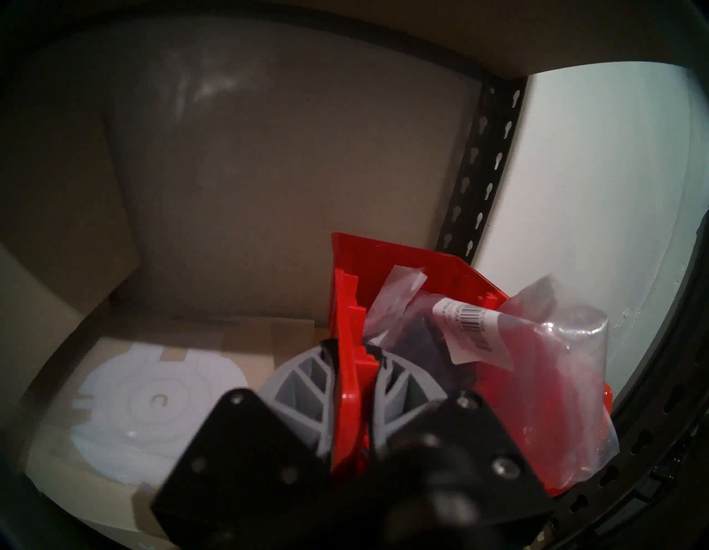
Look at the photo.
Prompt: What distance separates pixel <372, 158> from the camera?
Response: 31.8cm

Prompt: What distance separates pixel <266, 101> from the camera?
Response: 27.2cm

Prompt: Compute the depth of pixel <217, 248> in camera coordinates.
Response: 33.1cm

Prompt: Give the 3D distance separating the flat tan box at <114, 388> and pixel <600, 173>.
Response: 68.0cm

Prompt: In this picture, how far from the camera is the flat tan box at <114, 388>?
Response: 16.9cm

